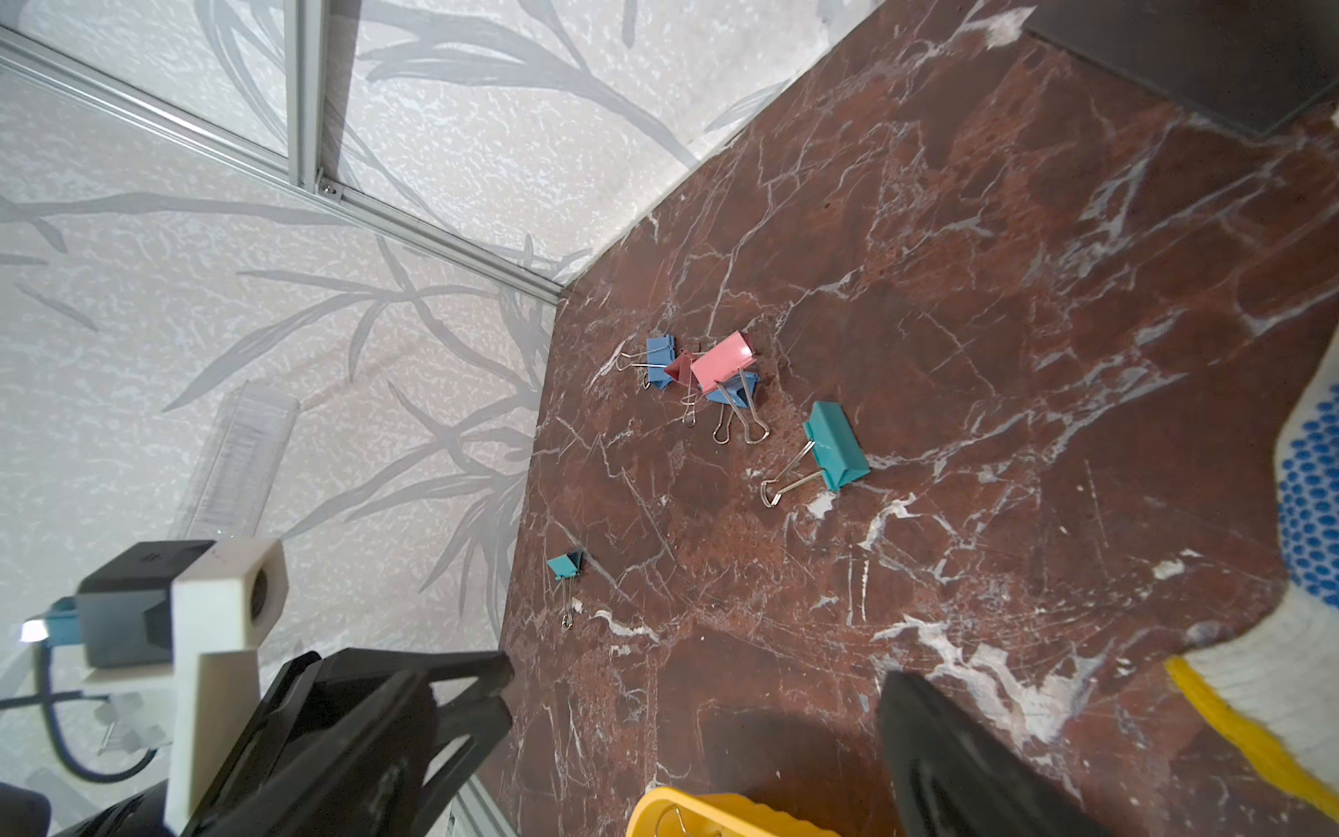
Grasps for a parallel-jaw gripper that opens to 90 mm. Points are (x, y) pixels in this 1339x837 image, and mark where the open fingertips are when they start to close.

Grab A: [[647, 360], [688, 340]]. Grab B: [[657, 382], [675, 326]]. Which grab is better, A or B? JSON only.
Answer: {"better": "A", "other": "slips"}

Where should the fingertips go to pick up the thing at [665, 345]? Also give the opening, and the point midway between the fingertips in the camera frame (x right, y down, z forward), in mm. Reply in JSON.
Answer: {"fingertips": [[667, 330], [668, 397]], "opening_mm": 75, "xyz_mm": [15, -57, 494]}

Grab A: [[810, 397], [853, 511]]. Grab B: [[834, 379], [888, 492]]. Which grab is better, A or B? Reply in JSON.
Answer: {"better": "A", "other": "slips"}

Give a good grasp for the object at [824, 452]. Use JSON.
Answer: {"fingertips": [[806, 402], [858, 504]]}

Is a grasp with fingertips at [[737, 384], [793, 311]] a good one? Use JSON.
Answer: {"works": false, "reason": "finger_hits_object"}

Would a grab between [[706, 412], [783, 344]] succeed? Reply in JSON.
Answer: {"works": true}

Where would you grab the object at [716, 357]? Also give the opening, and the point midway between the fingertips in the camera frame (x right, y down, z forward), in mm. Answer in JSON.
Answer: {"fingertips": [[717, 408], [769, 338]], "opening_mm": 70, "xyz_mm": [73, -35, 389]}

